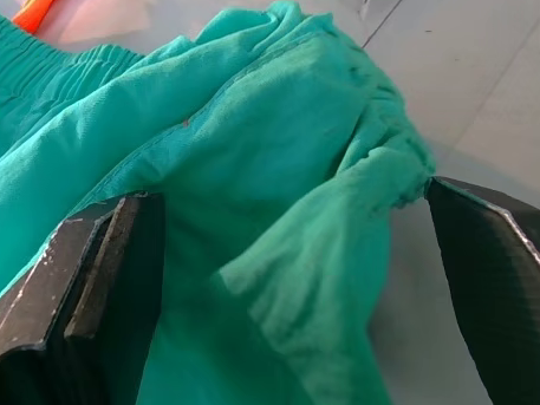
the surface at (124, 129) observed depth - 9.9 centimeters.
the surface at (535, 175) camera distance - 11.4 centimeters.
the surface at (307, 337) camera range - 7.0 centimeters.
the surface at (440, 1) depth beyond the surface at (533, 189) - 3.0 centimeters.
